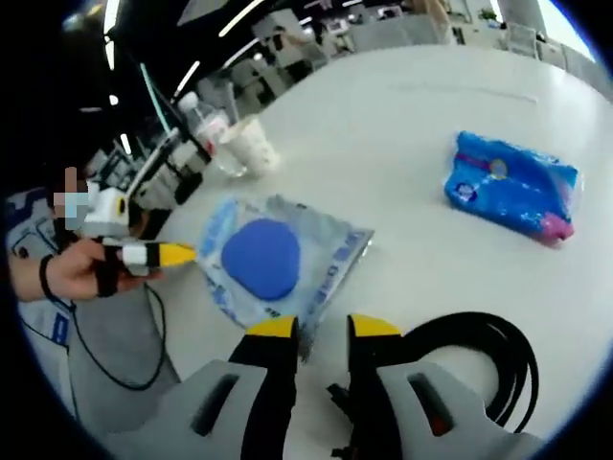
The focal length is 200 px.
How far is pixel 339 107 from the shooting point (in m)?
0.333

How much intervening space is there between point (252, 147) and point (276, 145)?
4.05 inches

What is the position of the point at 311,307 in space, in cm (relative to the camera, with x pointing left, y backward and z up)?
(0.3, -13.6, -5.9)

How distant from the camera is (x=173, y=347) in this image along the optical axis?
17.6 centimetres

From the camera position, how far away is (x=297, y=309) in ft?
0.468

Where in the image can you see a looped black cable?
(479, 363)

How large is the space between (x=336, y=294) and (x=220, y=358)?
5.08 inches

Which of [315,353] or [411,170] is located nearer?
[315,353]

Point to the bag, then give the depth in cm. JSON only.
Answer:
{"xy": [321, 247], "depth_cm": 16.4}

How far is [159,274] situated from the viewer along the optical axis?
8.61 inches

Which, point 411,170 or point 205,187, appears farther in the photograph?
point 205,187

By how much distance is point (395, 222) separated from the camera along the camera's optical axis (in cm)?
15.3

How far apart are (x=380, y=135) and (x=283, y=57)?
3295 millimetres

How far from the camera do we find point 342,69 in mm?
563

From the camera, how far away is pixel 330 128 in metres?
0.294

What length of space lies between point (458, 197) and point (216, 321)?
0.813 ft

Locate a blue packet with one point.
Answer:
(511, 188)

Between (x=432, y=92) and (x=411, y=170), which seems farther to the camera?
(x=432, y=92)

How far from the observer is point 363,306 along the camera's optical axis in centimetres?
12.7

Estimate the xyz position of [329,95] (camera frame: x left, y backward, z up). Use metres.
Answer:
(-0.033, -0.407, 0.303)
